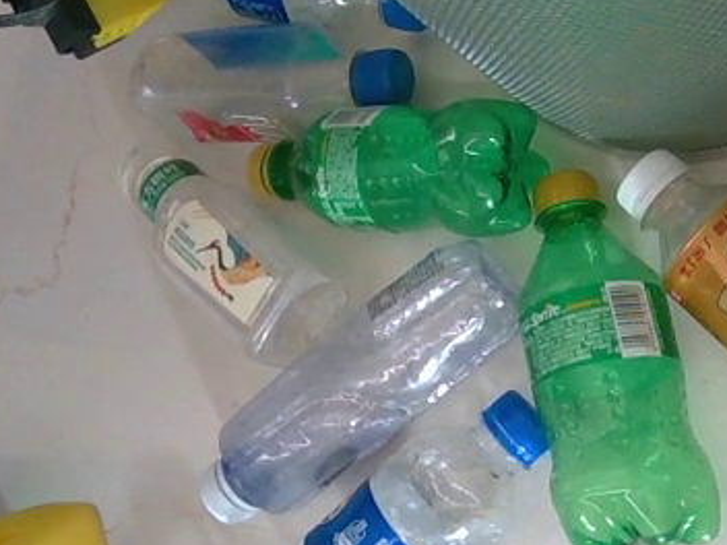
1. Determine whether the spot at pixel (585, 395) is positioned at a distance of less than 200 millimetres from the camera. Return JSON.
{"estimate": false}
2. Which sits in front relative to the camera, the spot at pixel (106, 513) or the spot at pixel (670, 283)? Return JSON.
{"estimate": "spot at pixel (670, 283)"}
3. What's the distance to the spot at pixel (211, 290) from the camera position? (in mm) Return JSON.
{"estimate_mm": 397}
4. nearer the camera? the spot at pixel (690, 467) or the spot at pixel (219, 242)
Return JSON.
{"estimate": "spot at pixel (690, 467)"}
5. How far away from the viewer does the spot at pixel (595, 502) sit? (in mm) Return JSON.
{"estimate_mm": 287}
